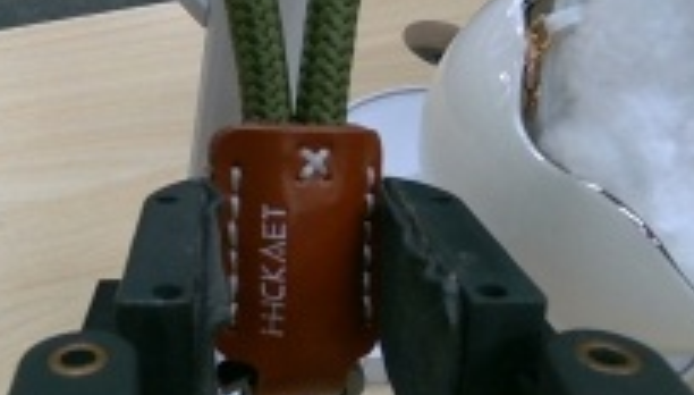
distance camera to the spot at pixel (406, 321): 3.6 inches.
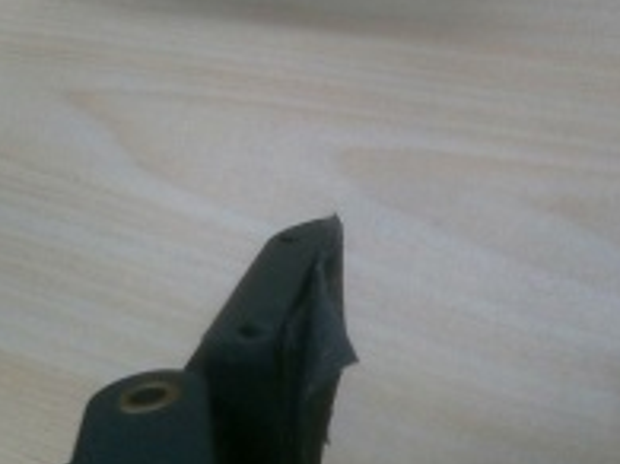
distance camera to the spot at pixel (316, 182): 6.6 inches.
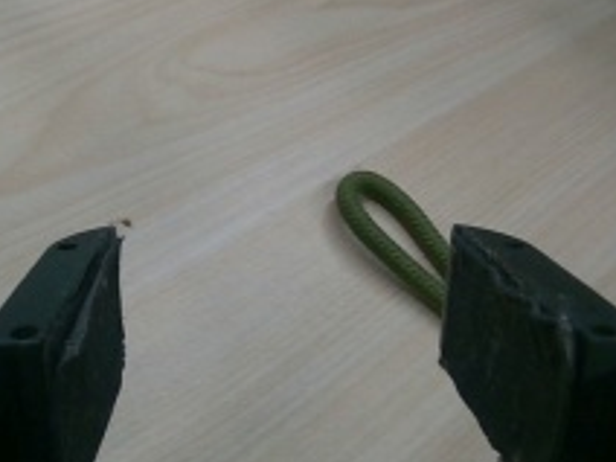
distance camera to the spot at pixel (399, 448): 6.9 inches.
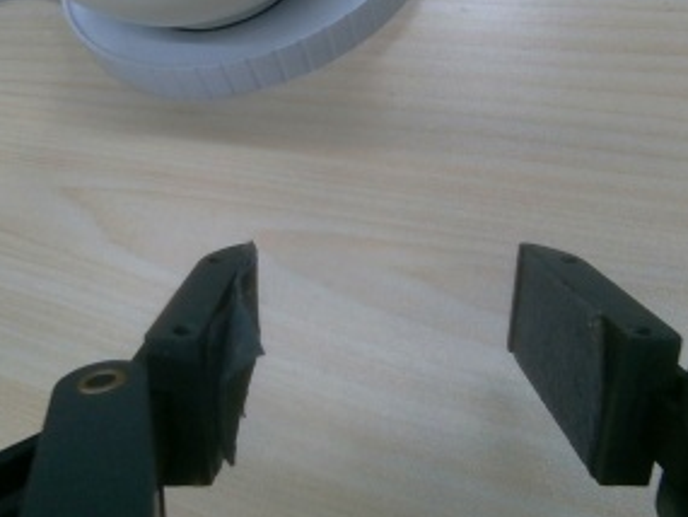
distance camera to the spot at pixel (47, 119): 8.6 inches.
